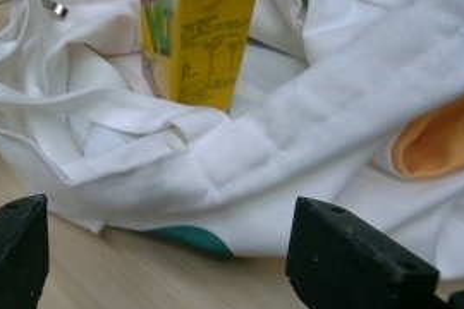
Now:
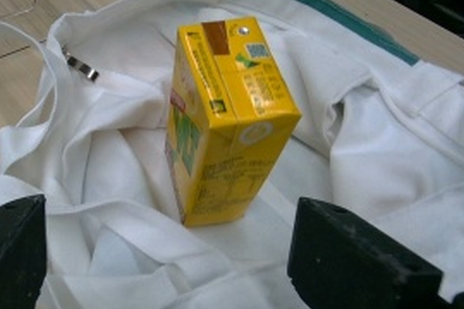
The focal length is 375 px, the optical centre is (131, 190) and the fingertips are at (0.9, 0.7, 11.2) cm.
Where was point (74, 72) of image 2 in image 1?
[44, 9]
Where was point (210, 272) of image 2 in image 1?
[206, 124]
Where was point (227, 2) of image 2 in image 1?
out of view
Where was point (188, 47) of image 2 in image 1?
out of view
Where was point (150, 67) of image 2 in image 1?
out of view
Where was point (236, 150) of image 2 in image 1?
out of view
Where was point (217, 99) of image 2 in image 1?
out of view
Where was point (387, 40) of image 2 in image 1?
out of view
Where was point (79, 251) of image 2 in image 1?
[71, 151]
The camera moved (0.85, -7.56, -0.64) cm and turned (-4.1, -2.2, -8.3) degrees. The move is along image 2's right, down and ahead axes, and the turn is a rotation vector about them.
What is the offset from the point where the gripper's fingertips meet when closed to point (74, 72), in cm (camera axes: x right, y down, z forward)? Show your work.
In image 1: (44, 9)
Lens distortion: small
Without the rotation = (44, 9) rotated by (4.1, 2.2, 8.3) degrees = (86, -34)
Disparity in y = -34 - 72 = -106 px
Pixels from centre = -34 - 190 = -224 px
Depth = (focal length · move down - pixels from centre · move ahead) / disparity = (375 · (-7.56) - (-224) · (-0.64)) / (-106) = (-2835 - 143.36) / (-106) = -2978.36 / (-106) = 28.1 cm
Right of the camera = (x - centre x) · depth / focal length = (74 - 131) · 28.1 / 375 = -4.3 cm
Down from the camera = (y - centre y) · depth / focal length = (72 - 190) · 28.1 / 375 = -8.8 cm
From the fingertips = (right, down, depth) - fingertips = (-4.3, -8.8, 28.1) - (0.9, 0.7, 11.2) = (-5.2, -9.5, 16.9) cm
Would closing now pinch that exact spot? no
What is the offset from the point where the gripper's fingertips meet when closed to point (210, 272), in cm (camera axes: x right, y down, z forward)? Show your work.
In image 1: (206, 124)
Lens distortion: small
Without the rotation = (206, 124) rotated by (4.1, 2.2, 8.3) degrees = (233, 108)
Disparity in y = 108 - 272 = -164 px
Pixels from centre = 108 - 190 = -82 px
Depth = (focal length · move down - pixels from centre · move ahead) / disparity = (375 · (-7.56) - (-82) · (-0.64)) / (-164) = (-2835 - 52.48) / (-164) = -2887.48 / (-164) = 17.6 cm
Right of the camera = (x - centre x) · depth / focal length = (210 - 131) · 17.6 / 375 = 3.7 cm
Down from the camera = (y - centre y) · depth / focal length = (272 - 190) · 17.6 / 375 = 3.8 cm
From the fingertips = (right, down, depth) - fingertips = (3.7, 3.8, 17.6) - (0.9, 0.7, 11.2) = (2.8, 3.1, 6.4) cm
Would closing now pinch that exact spot? no
